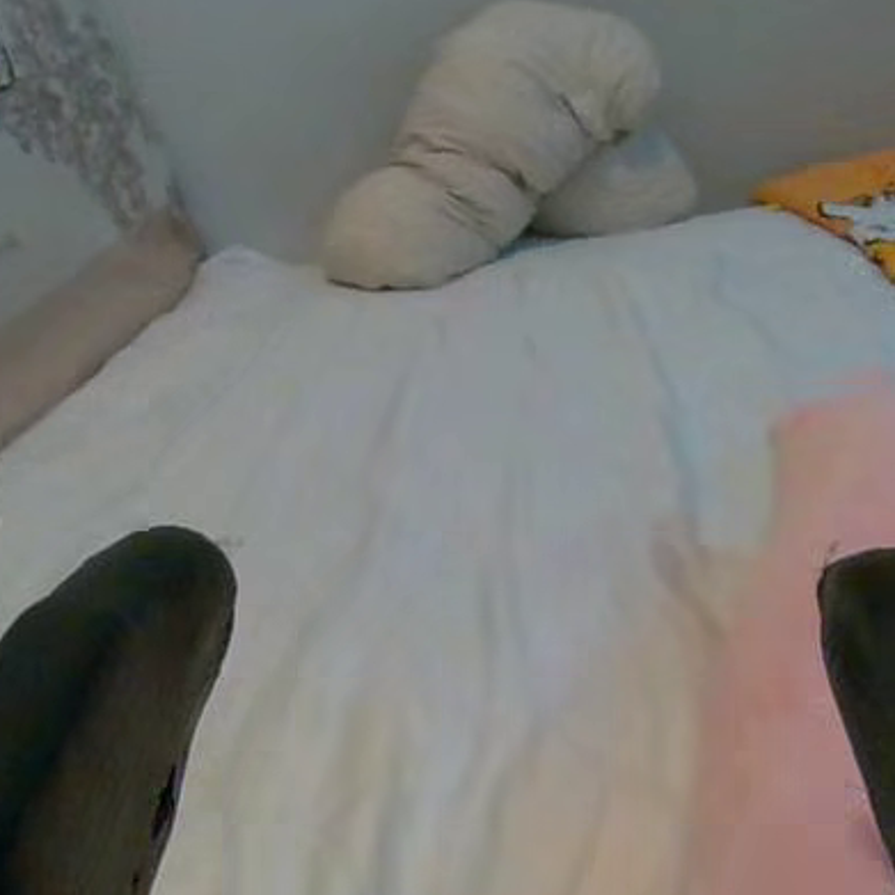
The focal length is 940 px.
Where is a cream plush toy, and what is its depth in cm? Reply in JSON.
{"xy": [500, 138], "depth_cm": 99.7}
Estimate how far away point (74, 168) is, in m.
0.98
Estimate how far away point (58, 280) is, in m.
0.92
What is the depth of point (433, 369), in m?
0.77
